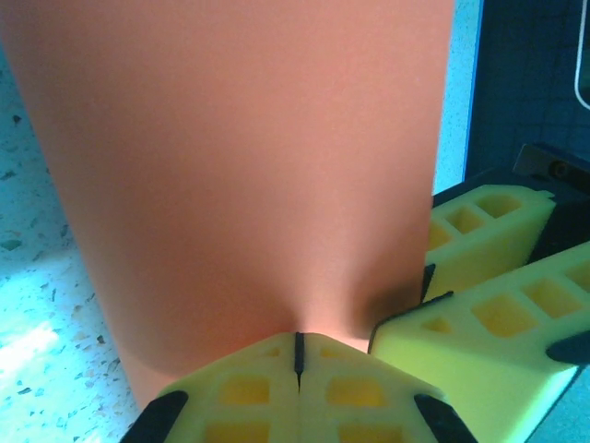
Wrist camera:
Which is farther away in this picture, the surface at (512, 161) or the surface at (270, 207)?
the surface at (512, 161)
Please tell me whether the surface at (174, 196) or the surface at (74, 319) is farther from the camera.
the surface at (74, 319)
What's the range from the camera to the surface at (461, 343)? No need to be exact.
0.08 m
Depth reading at the surface at (506, 355)? No need to be exact.
0.07 m
What distance separates the surface at (174, 196) from the surface at (512, 161)? No need to be exact.
0.64 m
Work out how far the surface at (270, 207) is from the surface at (74, 319). No need to be exact.
0.07 m
The surface at (25, 274) is how far from the camera? No need to be exact.
0.10 m
Let me check the distance from the surface at (25, 274) to the surface at (461, 343). No need to be exact.
0.11 m
